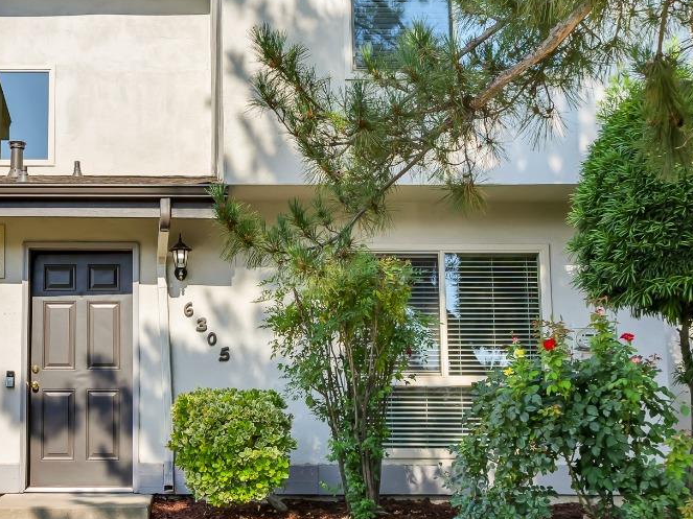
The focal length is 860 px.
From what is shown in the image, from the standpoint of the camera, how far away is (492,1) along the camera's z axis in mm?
4946

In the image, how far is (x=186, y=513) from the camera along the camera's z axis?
727 centimetres

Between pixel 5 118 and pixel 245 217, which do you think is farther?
pixel 5 118

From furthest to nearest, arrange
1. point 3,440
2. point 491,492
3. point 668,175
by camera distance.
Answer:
point 3,440, point 491,492, point 668,175

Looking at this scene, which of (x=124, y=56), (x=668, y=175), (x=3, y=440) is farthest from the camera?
(x=124, y=56)

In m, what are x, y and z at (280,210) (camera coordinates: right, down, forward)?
(-0.65, -0.47, 8.18)

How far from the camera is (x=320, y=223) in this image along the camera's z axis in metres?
5.71

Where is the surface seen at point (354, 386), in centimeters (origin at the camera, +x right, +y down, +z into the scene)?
(4, 101, 700)

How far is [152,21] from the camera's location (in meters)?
9.18

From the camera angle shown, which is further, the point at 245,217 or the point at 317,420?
the point at 317,420

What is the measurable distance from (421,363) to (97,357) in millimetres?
3098

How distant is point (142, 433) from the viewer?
26.0 ft

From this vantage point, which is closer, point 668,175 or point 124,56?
point 668,175

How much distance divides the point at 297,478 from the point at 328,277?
10.9ft

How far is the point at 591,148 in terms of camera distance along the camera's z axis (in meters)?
7.68

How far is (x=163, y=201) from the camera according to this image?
739 cm

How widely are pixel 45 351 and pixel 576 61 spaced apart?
5.38m

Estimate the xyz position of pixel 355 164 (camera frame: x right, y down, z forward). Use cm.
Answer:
(4, -57, 522)

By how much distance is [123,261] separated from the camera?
822cm

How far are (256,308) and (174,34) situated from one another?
327cm

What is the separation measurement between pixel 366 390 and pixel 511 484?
51.0 inches

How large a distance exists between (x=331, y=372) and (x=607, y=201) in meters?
2.57

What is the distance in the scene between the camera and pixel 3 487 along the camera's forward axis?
764 centimetres
